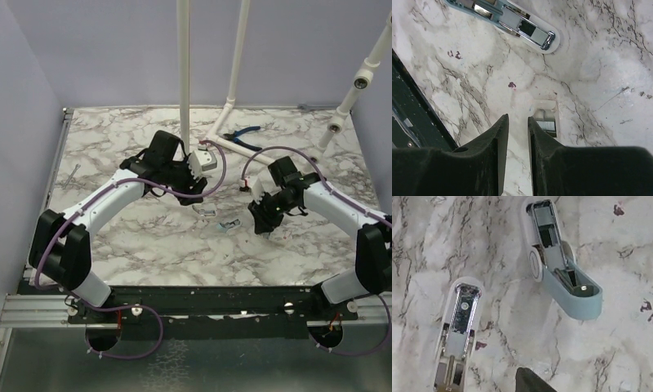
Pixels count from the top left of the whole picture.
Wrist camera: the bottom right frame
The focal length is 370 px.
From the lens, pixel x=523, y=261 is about 30 centimeters away.
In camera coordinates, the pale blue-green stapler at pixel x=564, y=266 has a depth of 28 centimeters.
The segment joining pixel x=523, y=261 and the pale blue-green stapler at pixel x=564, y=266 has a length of 3 centimeters.
